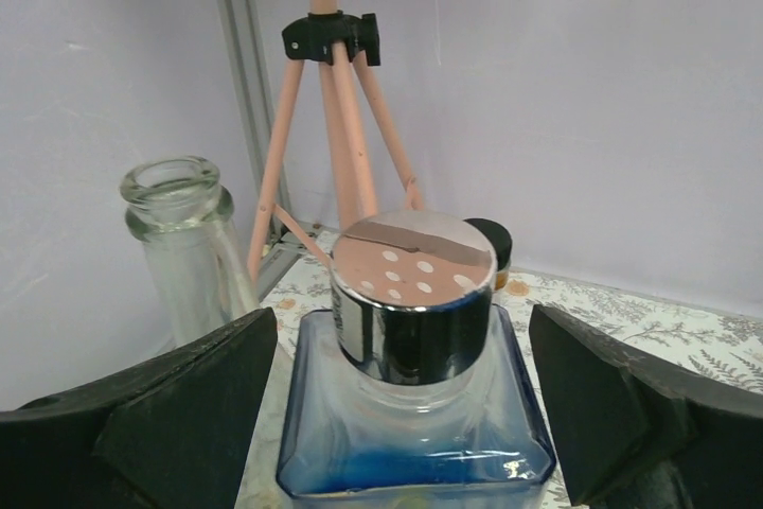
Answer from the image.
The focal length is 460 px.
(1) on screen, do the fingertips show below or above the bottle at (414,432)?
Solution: above
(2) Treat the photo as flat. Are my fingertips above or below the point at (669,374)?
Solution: above
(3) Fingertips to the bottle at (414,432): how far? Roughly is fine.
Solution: 2 inches
